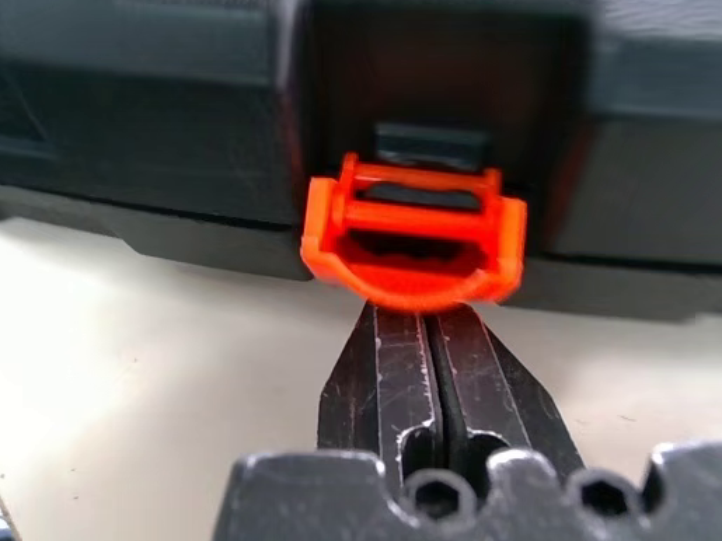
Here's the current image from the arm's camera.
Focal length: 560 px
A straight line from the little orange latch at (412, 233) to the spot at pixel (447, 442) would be 27 millimeters long.
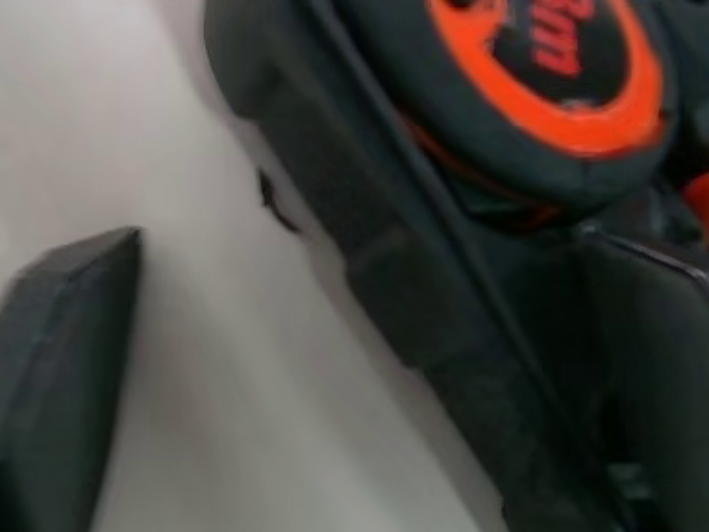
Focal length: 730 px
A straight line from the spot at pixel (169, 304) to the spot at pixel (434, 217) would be 39 millimeters long.
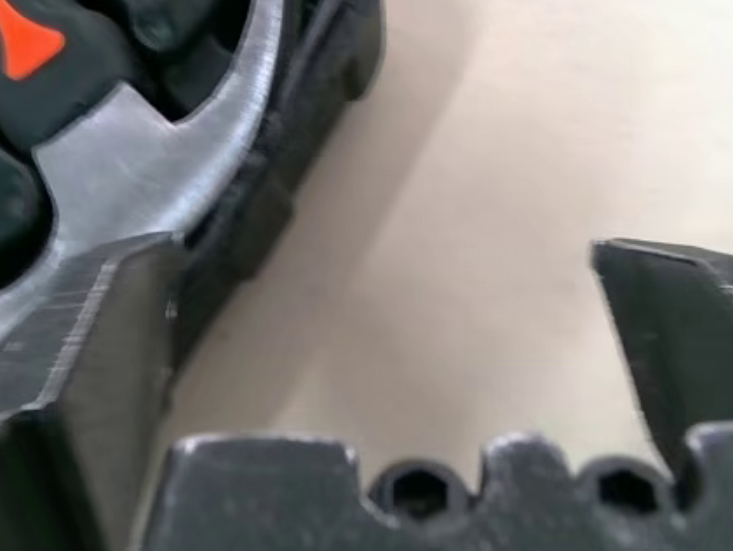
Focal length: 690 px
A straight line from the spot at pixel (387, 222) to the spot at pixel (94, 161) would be 58 millimeters long.
